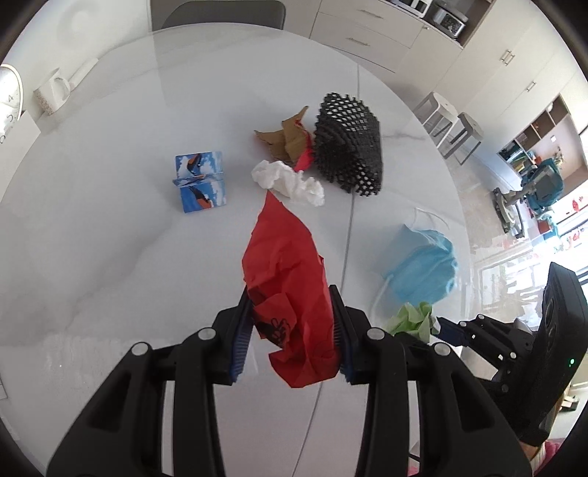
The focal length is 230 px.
Operator: What depth does the camera see the crumpled red paper at <287, 264> at, in millimetres?
Robot: 78 mm.
Operator: What depth does the camera see pixel <185, 143> at, in millimetres?
Robot: 261 mm.
Operator: What depth does the camera see the red scrap at <304, 158> at, in millimetres?
Robot: 246 mm.
